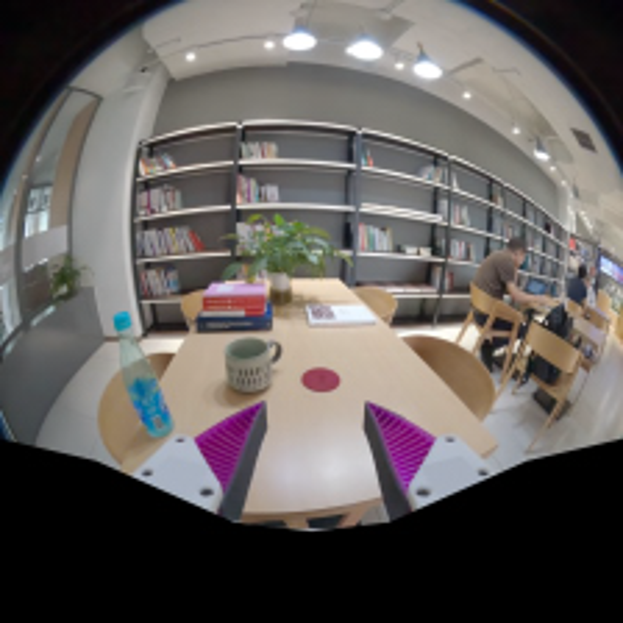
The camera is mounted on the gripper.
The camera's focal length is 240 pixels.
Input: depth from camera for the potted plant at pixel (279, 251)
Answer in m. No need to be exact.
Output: Estimated at 0.86m.
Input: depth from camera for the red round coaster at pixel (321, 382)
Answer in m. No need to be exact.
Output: 0.53m from the camera.
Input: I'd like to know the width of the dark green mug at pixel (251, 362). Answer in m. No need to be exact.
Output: I'd say 0.09m.
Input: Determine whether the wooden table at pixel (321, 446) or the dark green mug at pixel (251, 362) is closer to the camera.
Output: That's the wooden table.
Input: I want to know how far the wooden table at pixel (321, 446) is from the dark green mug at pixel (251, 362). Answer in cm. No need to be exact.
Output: 20cm
